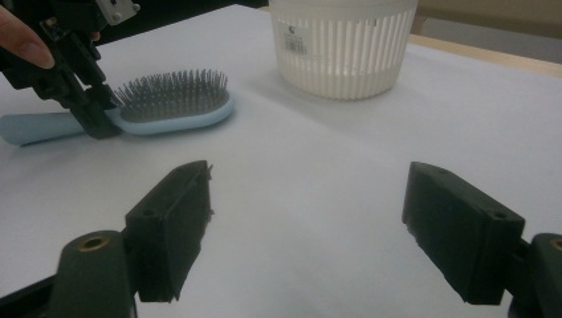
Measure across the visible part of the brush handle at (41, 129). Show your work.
True size ≈ 2.6 cm
Edges: (41, 114), (42, 141)
Size in pixels = √((42 - 41)² + (141 - 114)²) = 27 px
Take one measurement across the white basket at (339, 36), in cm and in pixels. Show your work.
True size ≈ 13.4 cm
Edges: (276, 49), (404, 49)
Size in pixels = 404 - 276 = 128 px
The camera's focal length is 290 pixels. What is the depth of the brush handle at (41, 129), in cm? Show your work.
Depth = focal length · true size / size in pixels = 290 · 2.6 / 27 = 27.9 cm
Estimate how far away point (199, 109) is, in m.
0.28
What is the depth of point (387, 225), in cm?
19.2
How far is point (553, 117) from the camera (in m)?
0.27
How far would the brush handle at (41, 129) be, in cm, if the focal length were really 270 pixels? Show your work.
Depth = focal length · true size / size in pixels = 270 · 2.6 / 27 = 26.0 cm
